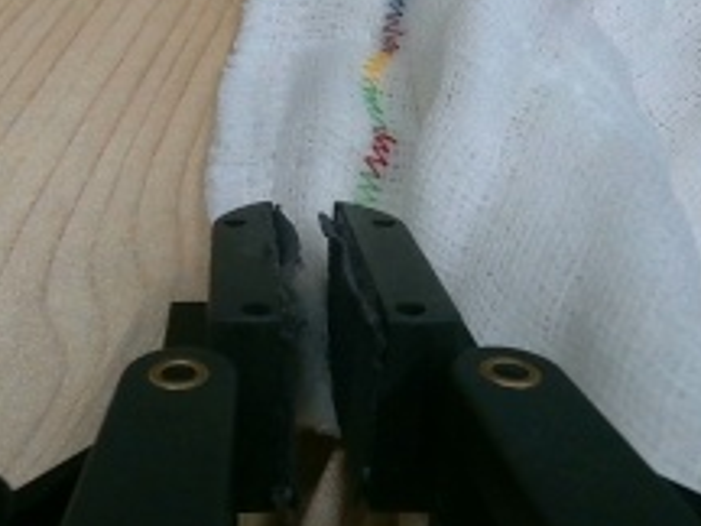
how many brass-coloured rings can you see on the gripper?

two

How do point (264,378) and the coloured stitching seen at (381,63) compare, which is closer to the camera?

point (264,378)

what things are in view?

a gripper, a cloth with a line of zigzag stitching, and a wood-grain surface.

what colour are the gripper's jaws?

black

